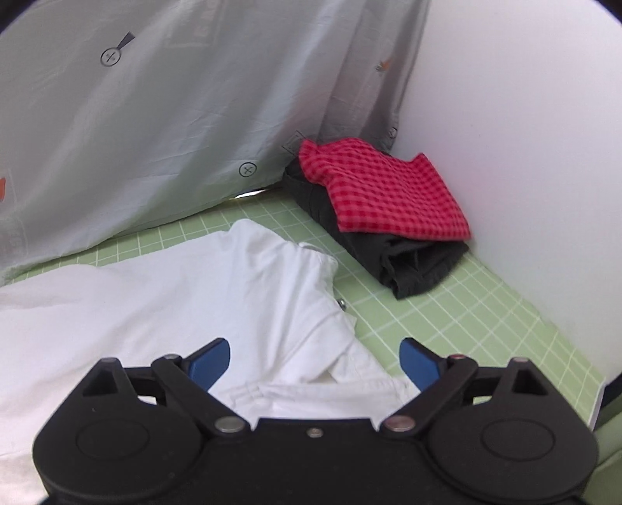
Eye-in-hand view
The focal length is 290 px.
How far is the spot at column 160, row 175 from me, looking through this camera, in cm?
I'd say 37.2 centimeters.
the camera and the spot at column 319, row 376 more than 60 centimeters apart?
no
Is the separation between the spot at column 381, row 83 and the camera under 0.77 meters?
yes
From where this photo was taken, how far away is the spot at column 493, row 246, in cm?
Maybe 43.8 centimeters.
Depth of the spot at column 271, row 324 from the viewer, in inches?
The spot at column 271, row 324 sits about 11.2 inches away.
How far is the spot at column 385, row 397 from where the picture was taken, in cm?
26.0 centimeters from the camera.
